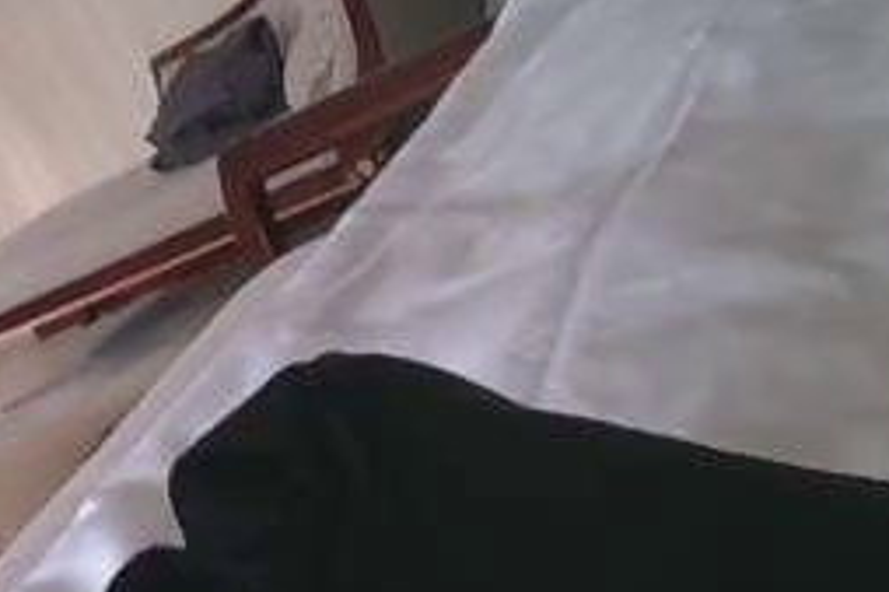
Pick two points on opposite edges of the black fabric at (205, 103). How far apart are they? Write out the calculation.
Physical size ≈ 39.6 cm
Endpoints: (149, 139), (280, 57)
Apparent size = √((280 − 149)² + (139 − 57)²) = 155 px
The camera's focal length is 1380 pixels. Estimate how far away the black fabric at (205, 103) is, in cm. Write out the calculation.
Distance from the camera = focal length × physical size / apparent size = 1380 × 39.6 / 155 = 352.6 cm
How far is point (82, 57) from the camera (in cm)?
408.3
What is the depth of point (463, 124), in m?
1.02
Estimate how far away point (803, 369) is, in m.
0.41
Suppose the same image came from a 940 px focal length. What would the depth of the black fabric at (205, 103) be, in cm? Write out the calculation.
Distance from the camera = focal length × physical size / apparent size = 940 × 39.6 / 155 = 240.2 cm
